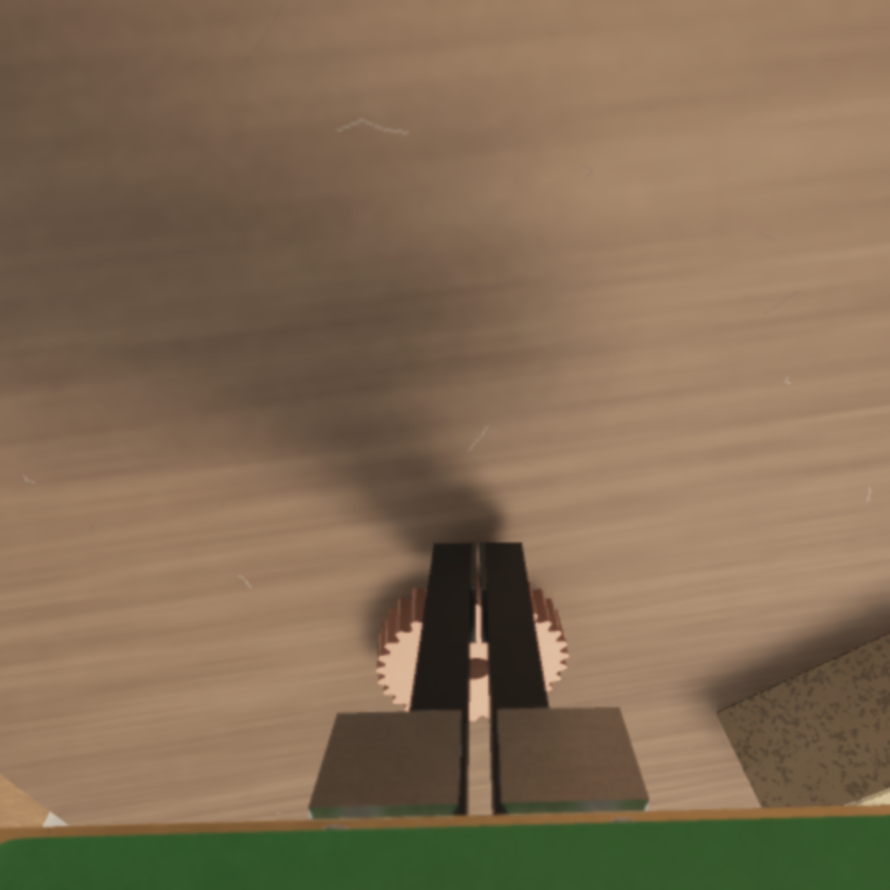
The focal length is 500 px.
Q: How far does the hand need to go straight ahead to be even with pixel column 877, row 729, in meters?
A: 0.009 meters
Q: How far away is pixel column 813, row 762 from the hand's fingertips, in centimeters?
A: 14.5 centimeters
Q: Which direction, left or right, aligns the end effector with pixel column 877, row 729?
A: Right
